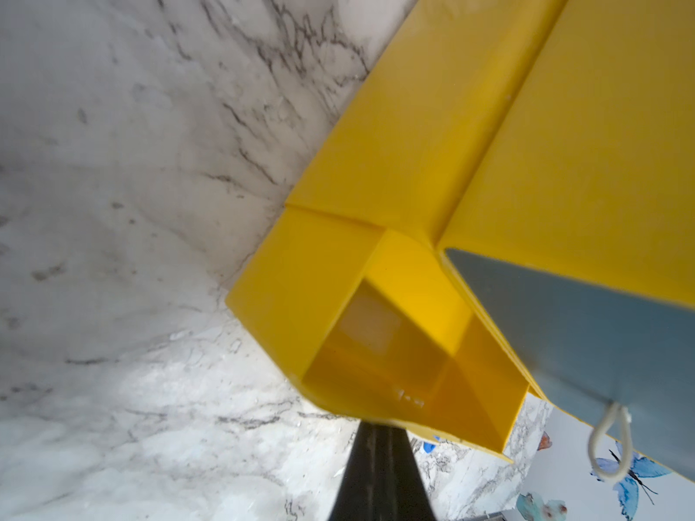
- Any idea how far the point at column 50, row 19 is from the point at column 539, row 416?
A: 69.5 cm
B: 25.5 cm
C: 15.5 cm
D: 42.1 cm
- A: 69.5 cm
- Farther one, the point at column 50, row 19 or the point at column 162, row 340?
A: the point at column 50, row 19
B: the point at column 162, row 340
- B: the point at column 162, row 340
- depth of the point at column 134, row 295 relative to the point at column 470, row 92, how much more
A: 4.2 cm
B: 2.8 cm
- B: 2.8 cm
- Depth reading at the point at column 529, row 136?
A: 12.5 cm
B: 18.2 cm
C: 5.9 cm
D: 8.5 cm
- C: 5.9 cm
